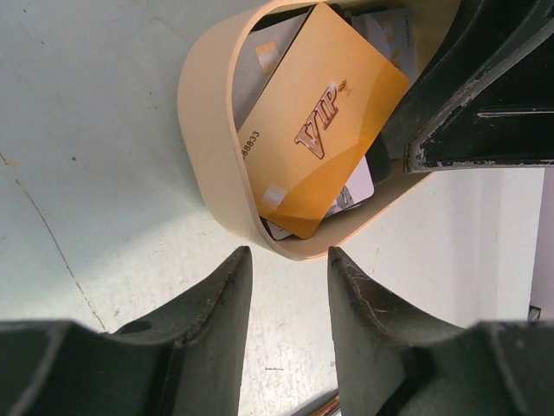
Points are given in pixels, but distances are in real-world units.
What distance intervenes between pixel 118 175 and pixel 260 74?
0.217 feet

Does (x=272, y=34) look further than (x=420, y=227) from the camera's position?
No

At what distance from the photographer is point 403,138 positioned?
18.0 centimetres

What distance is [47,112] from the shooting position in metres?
0.123

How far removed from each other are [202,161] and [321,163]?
5.0 centimetres

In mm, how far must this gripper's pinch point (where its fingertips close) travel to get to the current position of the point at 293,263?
63

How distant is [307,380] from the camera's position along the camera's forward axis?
0.779ft

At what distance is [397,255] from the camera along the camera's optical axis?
29.0 centimetres

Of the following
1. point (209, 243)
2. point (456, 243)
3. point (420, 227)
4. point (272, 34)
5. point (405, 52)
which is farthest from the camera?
point (456, 243)

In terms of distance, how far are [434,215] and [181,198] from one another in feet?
0.793

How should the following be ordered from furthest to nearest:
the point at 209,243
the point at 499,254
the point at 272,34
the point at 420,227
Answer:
the point at 499,254, the point at 420,227, the point at 209,243, the point at 272,34

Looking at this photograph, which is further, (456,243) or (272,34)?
(456,243)

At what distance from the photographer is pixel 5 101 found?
0.116 metres

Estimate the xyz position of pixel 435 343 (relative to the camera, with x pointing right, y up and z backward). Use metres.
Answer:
(0.018, -0.015, -0.041)

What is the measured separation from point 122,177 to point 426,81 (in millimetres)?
149

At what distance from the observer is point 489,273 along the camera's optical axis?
0.455 metres

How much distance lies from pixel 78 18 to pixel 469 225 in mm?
380

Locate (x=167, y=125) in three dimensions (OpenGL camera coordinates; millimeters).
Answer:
(-43, 33, -150)

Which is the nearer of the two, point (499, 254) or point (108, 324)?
point (108, 324)

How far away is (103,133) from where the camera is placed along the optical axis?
0.442ft

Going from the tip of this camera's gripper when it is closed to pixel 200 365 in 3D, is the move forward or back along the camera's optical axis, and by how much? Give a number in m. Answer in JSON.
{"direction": "back", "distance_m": 0.085}

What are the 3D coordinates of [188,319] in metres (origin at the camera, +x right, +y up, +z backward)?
(-0.018, -0.023, -0.078)

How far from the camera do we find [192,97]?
135mm

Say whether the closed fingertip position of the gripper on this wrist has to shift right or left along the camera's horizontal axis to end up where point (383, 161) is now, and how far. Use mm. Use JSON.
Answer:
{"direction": "right", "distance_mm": 48}

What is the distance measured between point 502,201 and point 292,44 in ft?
1.345

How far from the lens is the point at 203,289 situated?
0.323ft

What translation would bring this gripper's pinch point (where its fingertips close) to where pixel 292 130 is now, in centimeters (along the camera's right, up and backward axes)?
(0.1, 5.0, -0.2)
